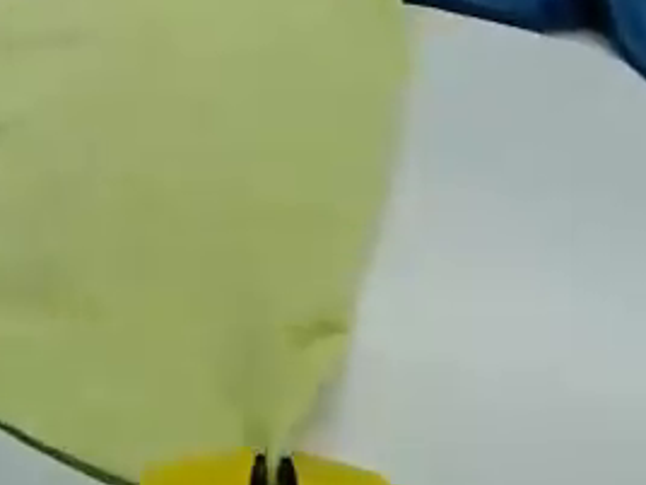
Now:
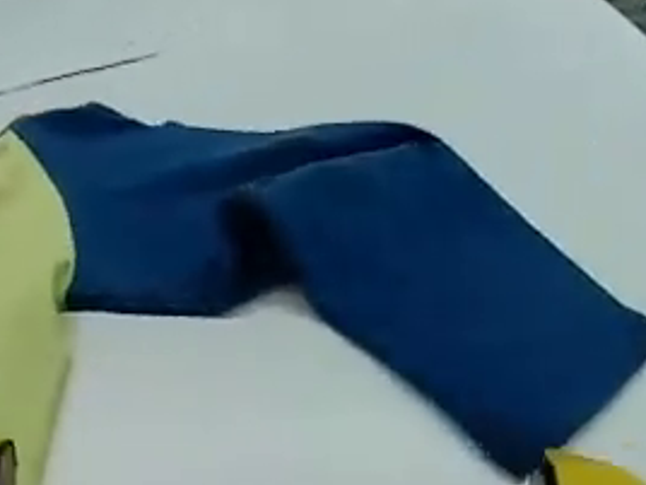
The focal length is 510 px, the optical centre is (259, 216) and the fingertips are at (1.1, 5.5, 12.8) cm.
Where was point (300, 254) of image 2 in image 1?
[613, 9]
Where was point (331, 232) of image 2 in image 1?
[633, 4]
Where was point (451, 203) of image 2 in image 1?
out of view
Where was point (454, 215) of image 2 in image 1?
out of view
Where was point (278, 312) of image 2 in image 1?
[596, 46]
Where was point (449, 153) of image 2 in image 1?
out of view
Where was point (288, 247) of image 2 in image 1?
[606, 0]
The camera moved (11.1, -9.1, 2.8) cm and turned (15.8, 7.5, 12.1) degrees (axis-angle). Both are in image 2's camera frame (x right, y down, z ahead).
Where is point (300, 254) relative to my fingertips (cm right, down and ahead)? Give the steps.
Match in image 1: (613, 9)
Lens distortion: too large to triangulate
Estimated depth ≈ 20.6 cm
Right of the camera = (x - centre x) · depth / focal length = (300 - 259) · 20.6 / 510 = 1.7 cm
Down from the camera = (y - centre y) · depth / focal length = (254 - 216) · 20.6 / 510 = 1.5 cm
Offset = (right, down, depth) - fingertips = (1.7, 1.5, 20.6) - (1.1, 5.5, 12.8) = (0.6, -4.0, 7.8) cm
Between the fingers? no
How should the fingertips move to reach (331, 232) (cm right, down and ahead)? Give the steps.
Match in image 1: (633, 4)
Lens distortion: too large to triangulate
Estimated depth ≈ 21.0 cm
Right of the camera = (x - centre x) · depth / focal length = (331 - 259) · 21.0 / 510 = 3.0 cm
Down from the camera = (y - centre y) · depth / focal length = (232 - 216) · 21.0 / 510 = 0.7 cm
Offset = (right, down, depth) - fingertips = (3.0, 0.7, 21.0) - (1.1, 5.5, 12.8) = (1.9, -4.8, 8.2) cm
Between the fingers? no
